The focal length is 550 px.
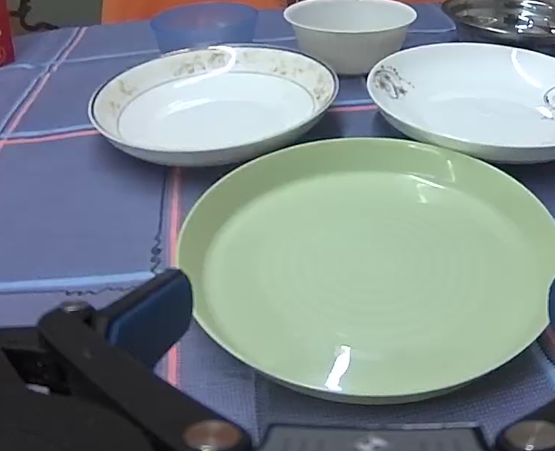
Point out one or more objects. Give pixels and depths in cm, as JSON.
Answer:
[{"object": "green plate", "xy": [372, 264], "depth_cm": 26.0}]

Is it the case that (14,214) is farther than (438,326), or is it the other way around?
(14,214)

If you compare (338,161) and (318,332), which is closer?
(318,332)

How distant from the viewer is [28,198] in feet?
1.064

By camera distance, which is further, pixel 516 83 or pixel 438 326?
pixel 516 83

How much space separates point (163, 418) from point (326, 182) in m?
0.254

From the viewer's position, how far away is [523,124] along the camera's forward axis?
14.03 inches

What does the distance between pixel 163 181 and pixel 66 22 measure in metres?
1.429

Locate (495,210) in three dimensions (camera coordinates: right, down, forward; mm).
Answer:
(115, -6, 276)

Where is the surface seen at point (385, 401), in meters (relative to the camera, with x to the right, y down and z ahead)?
(0.036, 0.063, 0.186)

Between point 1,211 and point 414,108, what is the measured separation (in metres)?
0.291

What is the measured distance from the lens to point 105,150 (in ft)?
1.209

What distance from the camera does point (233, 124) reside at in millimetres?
382

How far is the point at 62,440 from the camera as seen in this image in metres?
0.063

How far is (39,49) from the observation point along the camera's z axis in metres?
0.560

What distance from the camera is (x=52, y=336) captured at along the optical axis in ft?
0.289

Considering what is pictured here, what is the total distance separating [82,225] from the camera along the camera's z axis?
0.300 m

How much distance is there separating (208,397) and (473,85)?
1.057 ft
